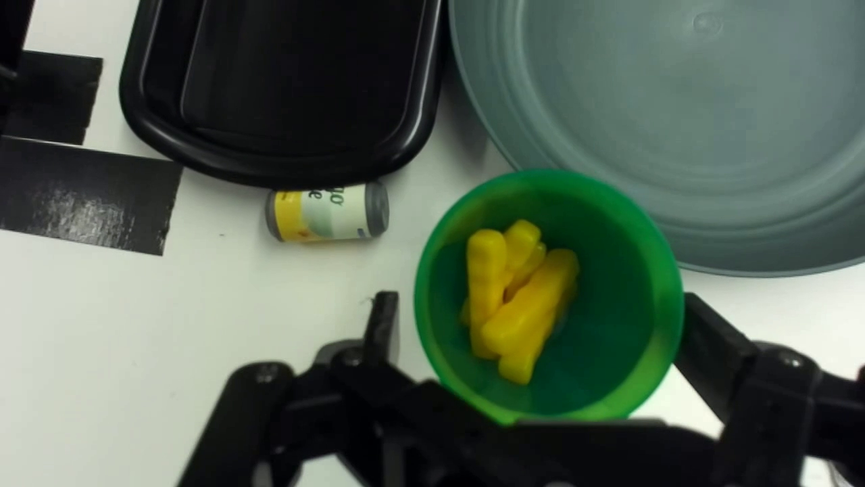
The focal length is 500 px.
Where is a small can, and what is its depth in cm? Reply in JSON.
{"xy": [327, 214], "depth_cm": 22.5}
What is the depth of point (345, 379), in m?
0.108
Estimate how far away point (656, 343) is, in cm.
15.1
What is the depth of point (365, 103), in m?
0.251
